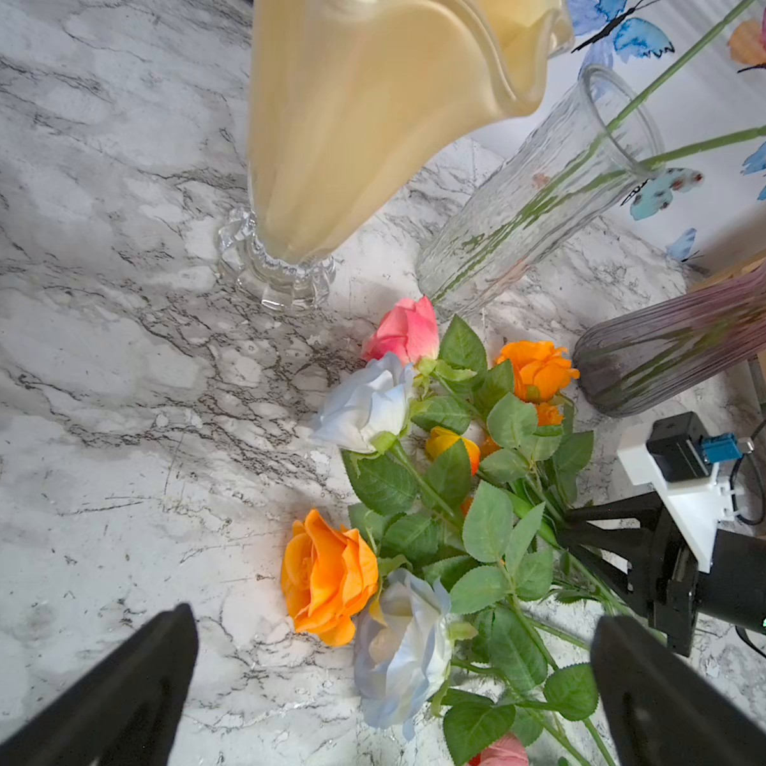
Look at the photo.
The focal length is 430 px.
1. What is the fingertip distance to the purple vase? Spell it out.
forty-one centimetres
